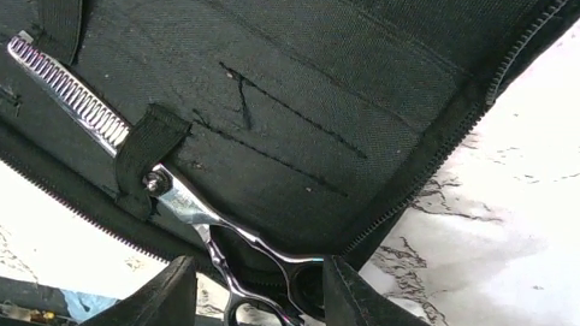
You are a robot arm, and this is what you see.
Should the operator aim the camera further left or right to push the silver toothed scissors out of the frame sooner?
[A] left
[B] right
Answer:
B
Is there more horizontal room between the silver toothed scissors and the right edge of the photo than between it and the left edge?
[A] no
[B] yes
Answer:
B
